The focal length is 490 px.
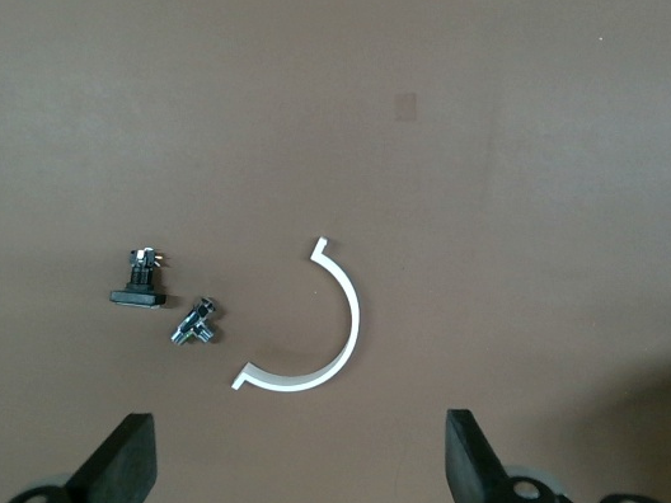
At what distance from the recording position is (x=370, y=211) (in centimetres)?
53.8

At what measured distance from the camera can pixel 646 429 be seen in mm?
549

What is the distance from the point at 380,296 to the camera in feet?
1.798

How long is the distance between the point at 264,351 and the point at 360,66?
0.331 meters

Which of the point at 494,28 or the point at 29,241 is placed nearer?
the point at 494,28

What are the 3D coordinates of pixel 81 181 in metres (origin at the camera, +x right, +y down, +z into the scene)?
(-0.286, -0.080, 0.550)

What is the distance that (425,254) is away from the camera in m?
0.540

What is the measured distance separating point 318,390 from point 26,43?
1.664 feet

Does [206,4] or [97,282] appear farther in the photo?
[97,282]

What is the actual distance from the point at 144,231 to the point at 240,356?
0.178 meters

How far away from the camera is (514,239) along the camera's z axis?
0.533 meters

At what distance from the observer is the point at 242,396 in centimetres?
57.0

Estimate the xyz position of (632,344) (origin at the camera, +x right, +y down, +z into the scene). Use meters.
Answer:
(0.325, 0.102, 0.540)

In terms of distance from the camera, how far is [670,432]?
54.8 centimetres

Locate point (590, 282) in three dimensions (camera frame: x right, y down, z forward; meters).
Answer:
(0.277, 0.034, 0.534)

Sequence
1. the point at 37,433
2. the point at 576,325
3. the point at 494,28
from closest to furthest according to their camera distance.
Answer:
1. the point at 494,28
2. the point at 576,325
3. the point at 37,433

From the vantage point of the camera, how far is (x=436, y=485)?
0.570 meters

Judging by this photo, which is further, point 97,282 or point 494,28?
point 97,282

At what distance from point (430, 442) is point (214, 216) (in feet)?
1.159

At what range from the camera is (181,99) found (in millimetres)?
534

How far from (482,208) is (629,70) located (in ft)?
0.685

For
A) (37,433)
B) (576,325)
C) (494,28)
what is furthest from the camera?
(37,433)

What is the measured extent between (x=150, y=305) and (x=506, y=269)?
15.48 inches
